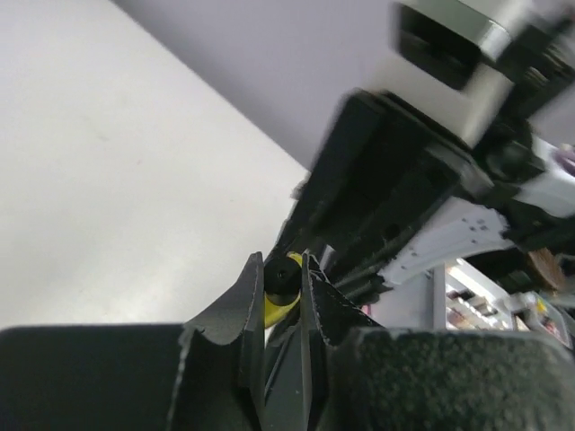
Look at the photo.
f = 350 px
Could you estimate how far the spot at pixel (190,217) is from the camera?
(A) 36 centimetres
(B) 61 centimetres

B

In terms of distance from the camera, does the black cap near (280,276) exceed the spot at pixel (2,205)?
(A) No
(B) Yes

A

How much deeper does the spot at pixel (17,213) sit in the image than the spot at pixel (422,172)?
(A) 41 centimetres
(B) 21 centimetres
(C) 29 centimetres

C

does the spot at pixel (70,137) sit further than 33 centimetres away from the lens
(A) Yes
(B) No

A

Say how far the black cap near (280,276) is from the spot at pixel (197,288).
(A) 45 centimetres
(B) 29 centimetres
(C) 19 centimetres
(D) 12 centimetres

A

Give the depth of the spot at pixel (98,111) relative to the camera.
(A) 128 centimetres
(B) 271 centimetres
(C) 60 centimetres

C

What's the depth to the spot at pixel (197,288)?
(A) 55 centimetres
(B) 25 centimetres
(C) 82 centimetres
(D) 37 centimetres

A

